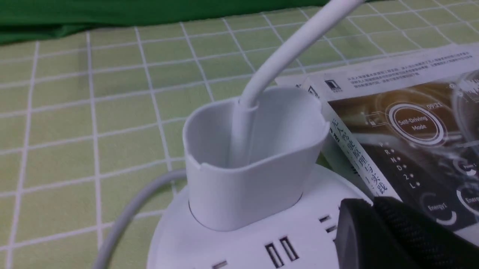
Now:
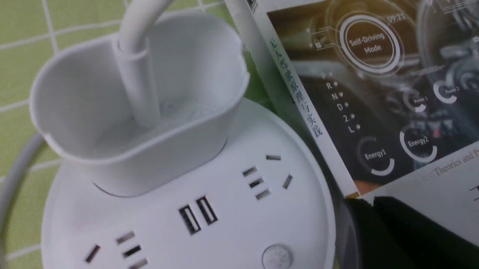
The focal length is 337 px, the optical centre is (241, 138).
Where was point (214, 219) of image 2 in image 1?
[296, 258]
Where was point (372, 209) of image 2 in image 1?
on the gripper
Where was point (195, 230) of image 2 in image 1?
[279, 266]
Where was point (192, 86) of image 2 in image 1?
[274, 147]
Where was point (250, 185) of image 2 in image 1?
[327, 230]
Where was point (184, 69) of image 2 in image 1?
[272, 129]
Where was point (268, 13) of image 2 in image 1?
[328, 102]
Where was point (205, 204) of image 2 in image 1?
[286, 244]
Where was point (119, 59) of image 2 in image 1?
[238, 108]
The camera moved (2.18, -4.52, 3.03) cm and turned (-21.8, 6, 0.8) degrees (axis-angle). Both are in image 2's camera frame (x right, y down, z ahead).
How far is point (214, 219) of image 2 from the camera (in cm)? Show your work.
Same point in image 1: (296, 258)
Lens distortion: small
Corrected for the turn = (296, 258) rotated by (21.8, -6, -0.8) degrees = (258, 124)
Disparity in y = 124 - 219 = -95 px
Pixels from centre = 124 - 138 = -14 px
Depth = (focal length · move down - pixels from centre · move ahead) / disparity = (337 · (-4.52) - (-14) · 3.03) / (-95) = (-1523.24 - (-42.42)) / (-95) = -1480.82 / (-95) = 15.6 cm
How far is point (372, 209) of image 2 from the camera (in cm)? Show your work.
Same point in image 1: it moves with the camera, so can't triangulate
Depth by eye ≈ 10.6 cm
